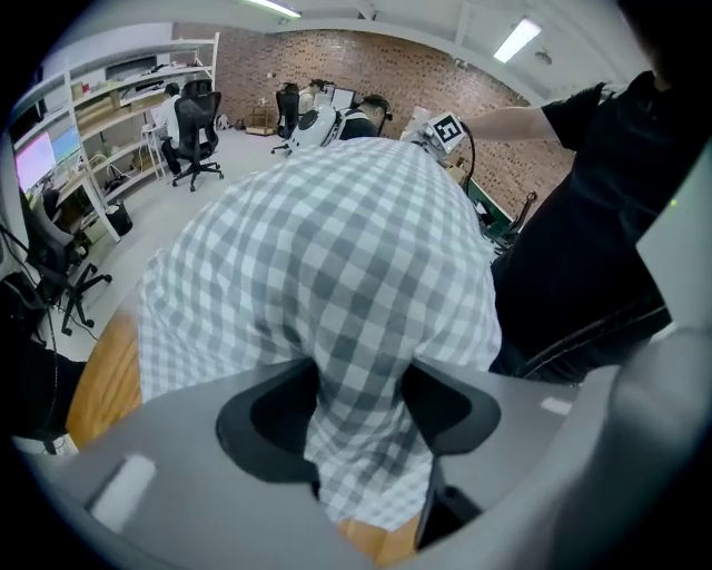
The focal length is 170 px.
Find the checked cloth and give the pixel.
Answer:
(334, 244)

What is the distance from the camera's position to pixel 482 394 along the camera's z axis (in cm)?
6.9
